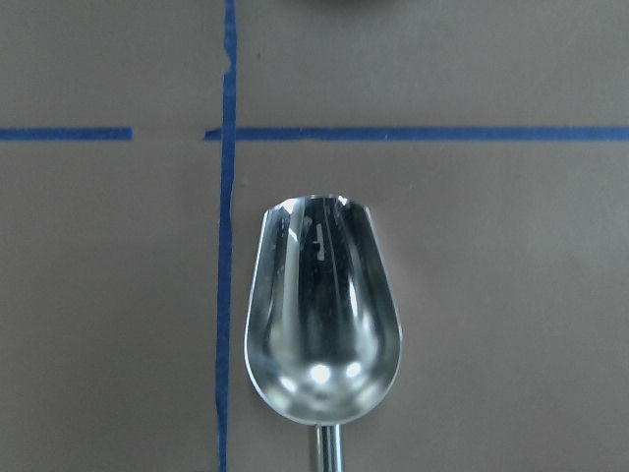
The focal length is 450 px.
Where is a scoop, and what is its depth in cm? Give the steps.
Position in the image: (324, 331)
Endpoints: (245, 333), (400, 333)
Size in the image = 400 - 245 = 155 px
Physical size ≈ 10.7 cm
Distance from the camera = focal length × physical size / size in the image = 450 × 10.7 / 155 = 31.1 cm
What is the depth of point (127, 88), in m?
0.334
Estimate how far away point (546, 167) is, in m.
0.315
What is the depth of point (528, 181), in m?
0.316
